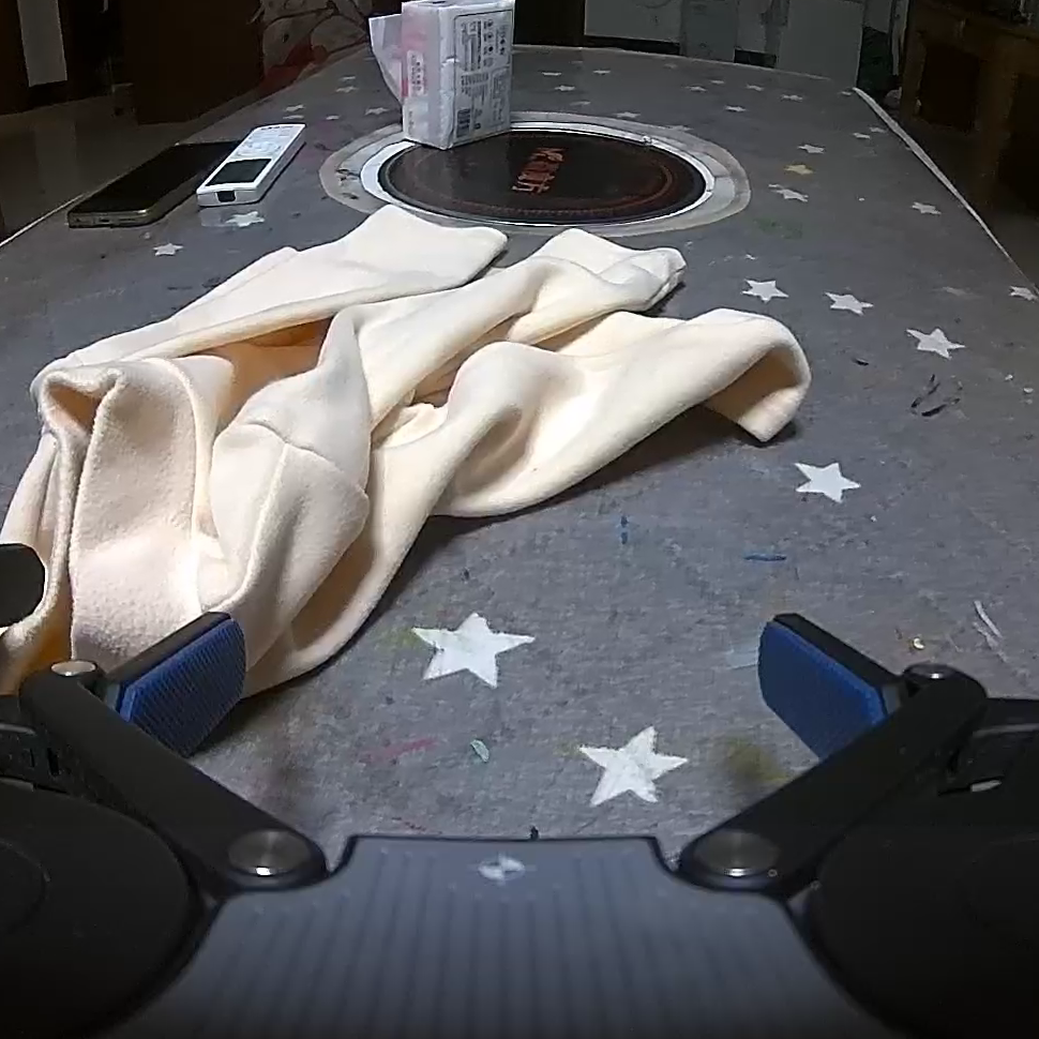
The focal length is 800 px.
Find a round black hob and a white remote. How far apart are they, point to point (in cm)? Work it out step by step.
Round black hob: pixel (522, 177), depth ≈ 55.4 cm
White remote: pixel (260, 157), depth ≈ 54.0 cm
Gap in the image plane ≈ 19.1 cm
Depth gap = 55.4 - 54.0 = 1.4 cm
Straight-line distance = sqrt(gap in the image plane^2 + depth gap^2) = sqrt(19.1^2 + 1.4^2) = 19.2 cm
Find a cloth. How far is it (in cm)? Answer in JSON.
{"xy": [254, 456], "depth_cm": 18.7}
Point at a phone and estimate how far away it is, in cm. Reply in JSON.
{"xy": [147, 191], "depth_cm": 50.9}
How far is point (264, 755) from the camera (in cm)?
18.1
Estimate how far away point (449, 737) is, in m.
0.188
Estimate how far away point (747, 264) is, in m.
0.422
